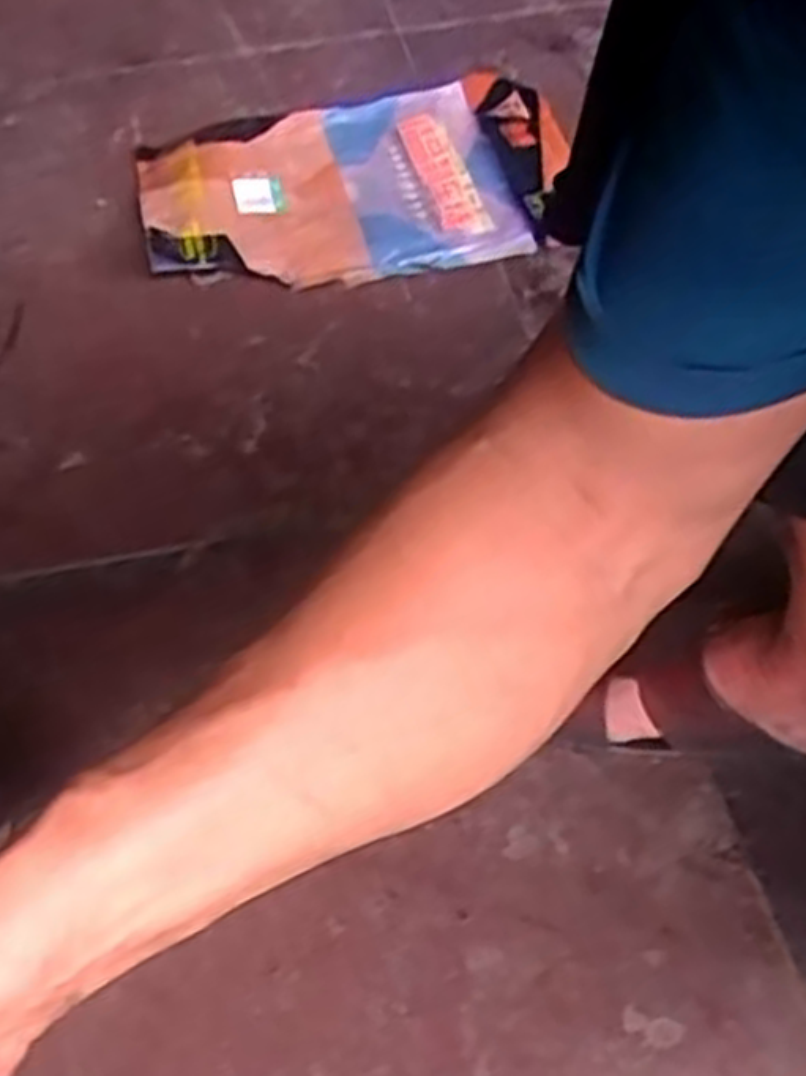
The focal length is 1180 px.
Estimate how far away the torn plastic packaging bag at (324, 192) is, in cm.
91.1
